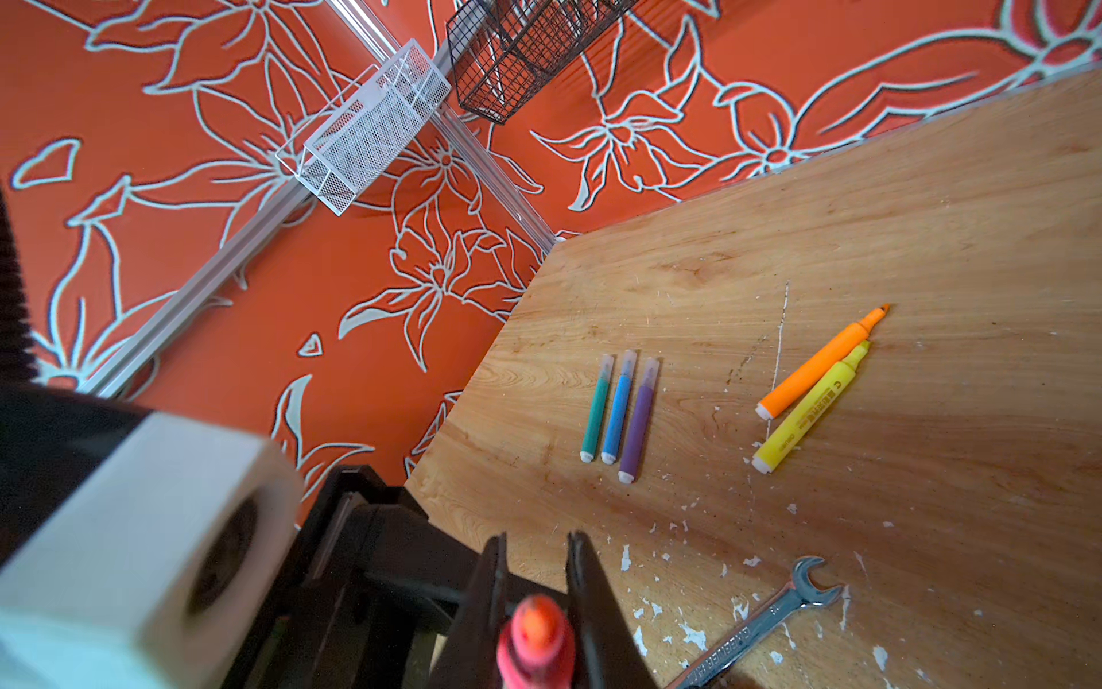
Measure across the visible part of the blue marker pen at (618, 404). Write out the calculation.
Real size ~ 13.7 cm
Edges: (607, 464), (630, 349)
Size in the image = sqrt((630 - 607)**2 + (464 - 349)**2) = 117 px
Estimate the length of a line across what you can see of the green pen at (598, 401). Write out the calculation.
Real size ~ 13.7 cm
Edges: (585, 461), (610, 354)
Size in the image = sqrt((610 - 585)**2 + (461 - 354)**2) = 110 px
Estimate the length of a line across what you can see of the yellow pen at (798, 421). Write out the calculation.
Real size ~ 12.6 cm
Edges: (757, 469), (870, 341)
Size in the image = sqrt((870 - 757)**2 + (469 - 341)**2) = 171 px
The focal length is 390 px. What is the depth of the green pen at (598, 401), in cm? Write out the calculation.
Depth = focal length * real size / size in the image = 390 * 13.7 / 110 = 48.6 cm
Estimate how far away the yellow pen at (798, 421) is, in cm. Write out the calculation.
Depth = focal length * real size / size in the image = 390 * 12.6 / 171 = 28.7 cm
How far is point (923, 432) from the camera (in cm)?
24.5
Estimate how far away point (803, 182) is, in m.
0.46
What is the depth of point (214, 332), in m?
0.58
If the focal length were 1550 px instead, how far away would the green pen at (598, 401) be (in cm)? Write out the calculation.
Depth = focal length * real size / size in the image = 1550 * 13.7 / 110 = 193.0 cm
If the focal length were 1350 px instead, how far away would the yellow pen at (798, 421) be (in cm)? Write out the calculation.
Depth = focal length * real size / size in the image = 1350 * 12.6 / 171 = 99.5 cm
